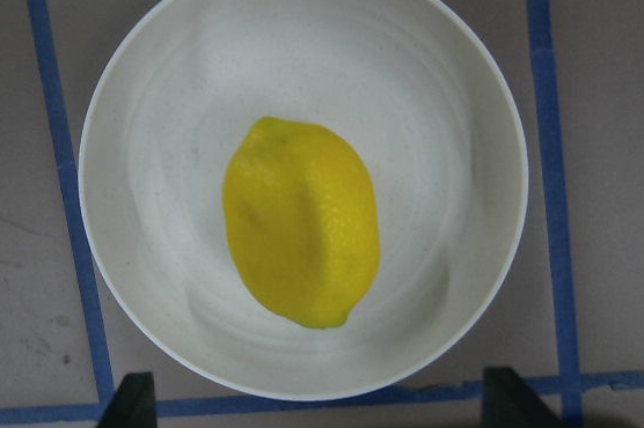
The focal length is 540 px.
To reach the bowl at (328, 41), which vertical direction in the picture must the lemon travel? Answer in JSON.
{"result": "up"}
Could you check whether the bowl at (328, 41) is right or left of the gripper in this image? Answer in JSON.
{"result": "right"}
